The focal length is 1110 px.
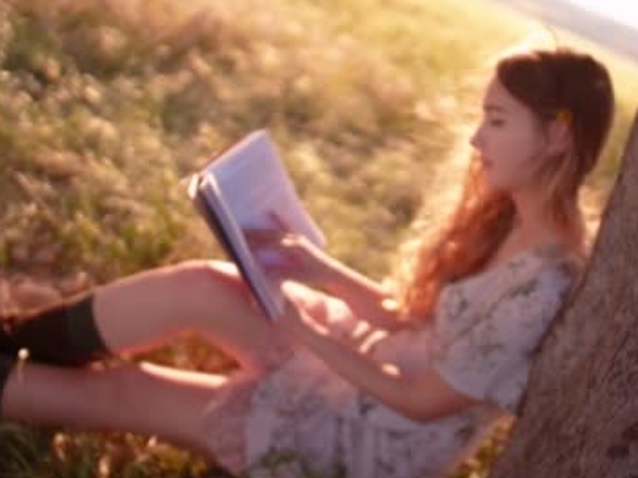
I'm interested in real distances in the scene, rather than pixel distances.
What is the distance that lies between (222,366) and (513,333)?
3.75ft

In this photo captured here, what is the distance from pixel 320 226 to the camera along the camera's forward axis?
14.6 feet

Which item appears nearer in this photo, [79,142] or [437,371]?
[437,371]

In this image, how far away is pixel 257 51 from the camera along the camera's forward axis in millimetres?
6084

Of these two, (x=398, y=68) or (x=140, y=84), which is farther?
(x=398, y=68)

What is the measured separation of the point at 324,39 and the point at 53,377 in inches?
184

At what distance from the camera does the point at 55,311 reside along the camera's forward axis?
2.62m

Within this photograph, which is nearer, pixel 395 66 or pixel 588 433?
pixel 588 433

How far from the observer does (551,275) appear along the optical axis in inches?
89.2

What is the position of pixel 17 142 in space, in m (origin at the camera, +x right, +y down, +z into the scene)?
(-1.08, -0.34, 4.01)

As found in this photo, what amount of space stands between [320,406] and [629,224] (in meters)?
0.89

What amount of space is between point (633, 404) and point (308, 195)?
9.23ft

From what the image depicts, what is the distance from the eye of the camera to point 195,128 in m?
4.90

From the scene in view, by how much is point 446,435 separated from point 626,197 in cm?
76

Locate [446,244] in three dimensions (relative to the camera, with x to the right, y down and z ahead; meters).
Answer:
(0.31, 0.01, 2.70)

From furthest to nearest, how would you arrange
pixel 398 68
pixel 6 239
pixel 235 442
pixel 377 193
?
1. pixel 398 68
2. pixel 377 193
3. pixel 6 239
4. pixel 235 442

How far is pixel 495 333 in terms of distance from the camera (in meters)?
2.25

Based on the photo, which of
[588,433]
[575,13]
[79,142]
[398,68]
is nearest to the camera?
[588,433]

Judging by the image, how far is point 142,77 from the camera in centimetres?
519

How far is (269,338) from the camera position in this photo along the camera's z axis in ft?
8.76

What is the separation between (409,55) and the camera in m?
7.64

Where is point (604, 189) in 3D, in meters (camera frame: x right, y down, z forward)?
(1.51, -0.26, 5.84)

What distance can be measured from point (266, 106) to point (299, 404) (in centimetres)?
311
